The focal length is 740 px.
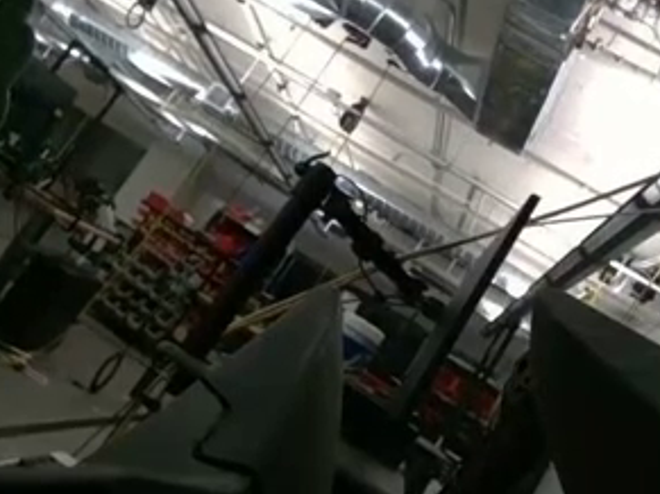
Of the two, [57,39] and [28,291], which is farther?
[57,39]

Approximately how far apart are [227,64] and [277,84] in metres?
0.366

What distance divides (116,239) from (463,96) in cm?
245.6

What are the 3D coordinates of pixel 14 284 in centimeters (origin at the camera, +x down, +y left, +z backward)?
(17.7, 154.3, -371.5)

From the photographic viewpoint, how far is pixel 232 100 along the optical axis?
500.5 cm

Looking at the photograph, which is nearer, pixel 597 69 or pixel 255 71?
pixel 597 69

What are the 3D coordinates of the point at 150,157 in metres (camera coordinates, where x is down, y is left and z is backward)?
(-0.611, 1.202, -4.998)

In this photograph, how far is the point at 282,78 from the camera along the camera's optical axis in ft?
16.263

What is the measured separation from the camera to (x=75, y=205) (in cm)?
473.2

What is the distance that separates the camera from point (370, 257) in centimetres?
136.7

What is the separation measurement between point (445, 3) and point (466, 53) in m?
0.335

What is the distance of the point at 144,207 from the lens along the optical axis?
4890 millimetres

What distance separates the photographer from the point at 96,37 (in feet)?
16.553

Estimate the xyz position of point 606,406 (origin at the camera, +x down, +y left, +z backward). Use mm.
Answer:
(17, -30, -79)

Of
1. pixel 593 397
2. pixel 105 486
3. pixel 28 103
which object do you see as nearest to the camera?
pixel 105 486

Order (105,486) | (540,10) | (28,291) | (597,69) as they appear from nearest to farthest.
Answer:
(105,486) < (540,10) < (597,69) < (28,291)

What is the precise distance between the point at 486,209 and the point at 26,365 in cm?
300.2

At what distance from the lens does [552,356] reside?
95mm

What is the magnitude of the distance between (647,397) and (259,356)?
40mm

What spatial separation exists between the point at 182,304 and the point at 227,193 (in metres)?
0.793

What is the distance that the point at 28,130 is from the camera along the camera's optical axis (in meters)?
4.503

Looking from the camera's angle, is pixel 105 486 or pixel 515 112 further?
pixel 515 112

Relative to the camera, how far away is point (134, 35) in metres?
5.050
